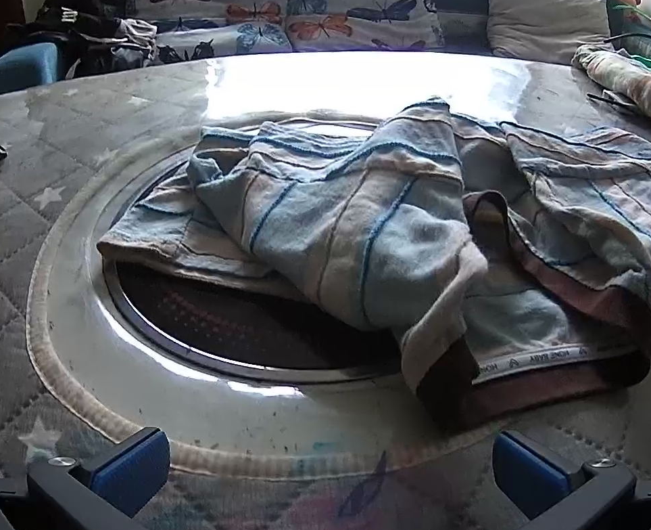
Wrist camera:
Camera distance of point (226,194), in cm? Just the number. 27.9
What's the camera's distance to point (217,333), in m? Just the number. 0.226
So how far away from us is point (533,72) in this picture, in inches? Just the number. 22.2
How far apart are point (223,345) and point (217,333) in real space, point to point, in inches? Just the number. 0.3
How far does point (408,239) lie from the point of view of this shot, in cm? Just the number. 20.8
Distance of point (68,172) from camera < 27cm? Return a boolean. False
